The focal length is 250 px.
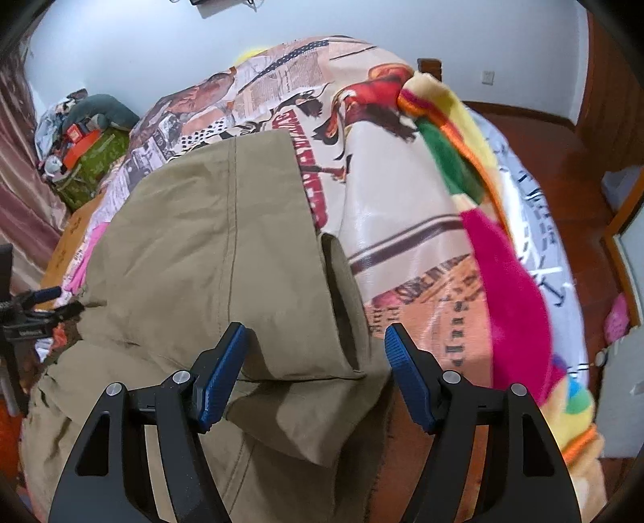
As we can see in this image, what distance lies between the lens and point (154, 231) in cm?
18.6

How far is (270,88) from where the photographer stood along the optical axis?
356 millimetres

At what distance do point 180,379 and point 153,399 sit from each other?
13mm

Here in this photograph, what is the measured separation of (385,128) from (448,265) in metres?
0.126

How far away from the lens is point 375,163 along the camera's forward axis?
0.167 m

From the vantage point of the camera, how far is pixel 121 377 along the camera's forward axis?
0.132m

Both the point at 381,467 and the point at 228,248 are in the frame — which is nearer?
the point at 381,467

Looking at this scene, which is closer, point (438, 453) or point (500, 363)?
point (438, 453)

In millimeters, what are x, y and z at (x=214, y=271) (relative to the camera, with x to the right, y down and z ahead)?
(-64, 3, 150)

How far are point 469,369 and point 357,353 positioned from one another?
6.5 centimetres

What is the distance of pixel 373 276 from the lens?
0.515 ft

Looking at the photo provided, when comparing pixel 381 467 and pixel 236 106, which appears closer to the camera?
pixel 381 467

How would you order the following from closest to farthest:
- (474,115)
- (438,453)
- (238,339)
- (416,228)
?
(438,453)
(238,339)
(416,228)
(474,115)

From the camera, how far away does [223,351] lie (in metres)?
0.089

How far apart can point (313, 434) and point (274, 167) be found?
0.688 feet

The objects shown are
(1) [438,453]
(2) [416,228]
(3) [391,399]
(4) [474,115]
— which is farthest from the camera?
(4) [474,115]

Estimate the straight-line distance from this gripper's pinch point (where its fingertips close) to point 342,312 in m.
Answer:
0.020

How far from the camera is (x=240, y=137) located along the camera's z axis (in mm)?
237

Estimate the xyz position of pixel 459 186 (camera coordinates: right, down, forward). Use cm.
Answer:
(12.7, -7.2, 18.4)

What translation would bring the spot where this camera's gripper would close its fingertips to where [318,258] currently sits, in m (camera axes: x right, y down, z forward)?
(0.001, -0.041, 0.011)

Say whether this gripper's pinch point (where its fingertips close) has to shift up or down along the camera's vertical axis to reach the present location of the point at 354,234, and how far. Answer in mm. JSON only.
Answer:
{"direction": "up", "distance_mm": 59}

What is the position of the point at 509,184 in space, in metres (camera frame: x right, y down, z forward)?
(0.177, -0.075, 0.165)

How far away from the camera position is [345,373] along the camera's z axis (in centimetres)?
10.9

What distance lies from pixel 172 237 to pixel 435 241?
0.640 feet

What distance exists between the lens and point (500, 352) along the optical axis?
0.347ft

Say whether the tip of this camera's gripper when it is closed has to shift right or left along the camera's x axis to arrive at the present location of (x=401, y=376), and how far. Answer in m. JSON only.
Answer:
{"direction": "right", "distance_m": 0.033}

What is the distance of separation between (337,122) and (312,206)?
11.8 centimetres
